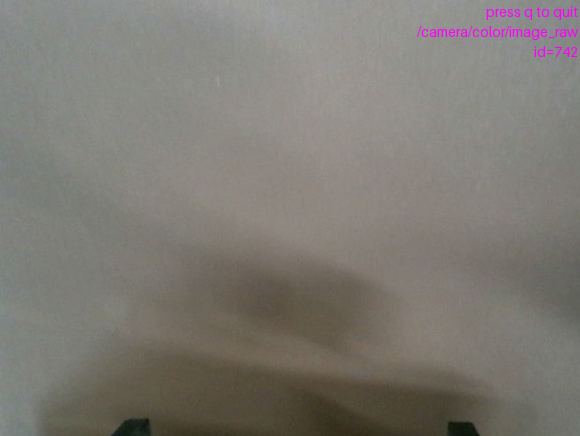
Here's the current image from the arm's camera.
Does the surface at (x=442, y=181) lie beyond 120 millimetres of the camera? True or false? True.
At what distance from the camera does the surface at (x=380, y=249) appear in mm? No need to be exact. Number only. 199
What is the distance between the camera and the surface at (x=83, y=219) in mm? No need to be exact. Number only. 207
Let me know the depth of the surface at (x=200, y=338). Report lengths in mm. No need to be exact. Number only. 217
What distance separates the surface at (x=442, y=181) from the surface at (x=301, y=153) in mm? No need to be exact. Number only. 55
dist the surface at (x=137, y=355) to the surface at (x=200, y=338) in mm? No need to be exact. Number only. 30
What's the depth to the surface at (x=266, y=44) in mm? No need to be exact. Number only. 182
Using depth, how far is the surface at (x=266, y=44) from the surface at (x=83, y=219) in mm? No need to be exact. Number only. 99
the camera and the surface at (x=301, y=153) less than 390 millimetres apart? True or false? True.
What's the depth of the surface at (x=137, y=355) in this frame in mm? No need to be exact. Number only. 223
